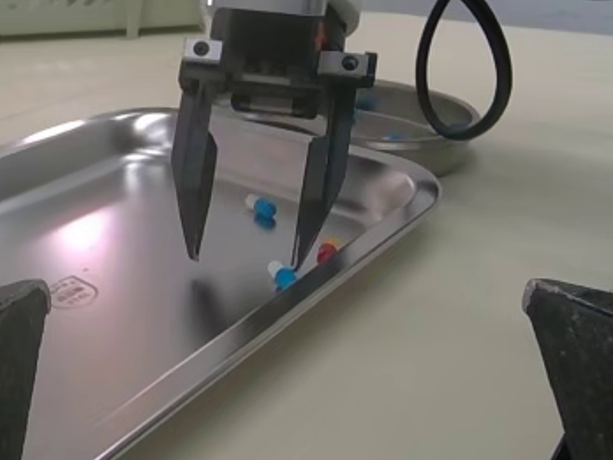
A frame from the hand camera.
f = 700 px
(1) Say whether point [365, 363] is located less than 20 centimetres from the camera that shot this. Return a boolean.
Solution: False
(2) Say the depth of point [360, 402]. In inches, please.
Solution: Approximately 9.3 inches
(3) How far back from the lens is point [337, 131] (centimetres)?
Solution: Approximately 27.5 centimetres
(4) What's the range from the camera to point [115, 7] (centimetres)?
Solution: Approximately 68.8 centimetres
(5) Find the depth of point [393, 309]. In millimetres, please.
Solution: Approximately 289 millimetres
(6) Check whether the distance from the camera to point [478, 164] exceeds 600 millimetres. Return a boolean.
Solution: False
